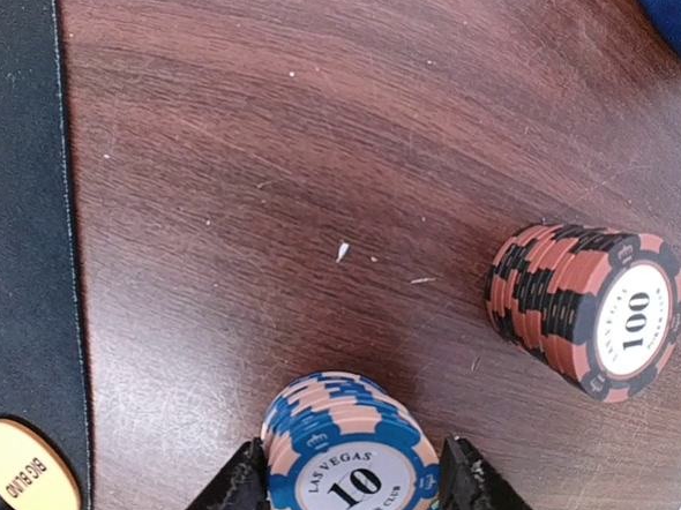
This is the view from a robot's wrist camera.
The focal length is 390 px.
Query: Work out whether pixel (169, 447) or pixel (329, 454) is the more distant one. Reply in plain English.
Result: Given pixel (169, 447) and pixel (329, 454), the farther one from the lens is pixel (169, 447).
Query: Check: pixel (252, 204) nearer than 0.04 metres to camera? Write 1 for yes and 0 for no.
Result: 0
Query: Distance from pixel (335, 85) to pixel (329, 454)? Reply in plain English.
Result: The estimated distance from pixel (335, 85) to pixel (329, 454) is 0.09 metres.
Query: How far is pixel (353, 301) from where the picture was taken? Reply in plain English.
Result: Pixel (353, 301) lies at roughly 0.10 metres from the camera.
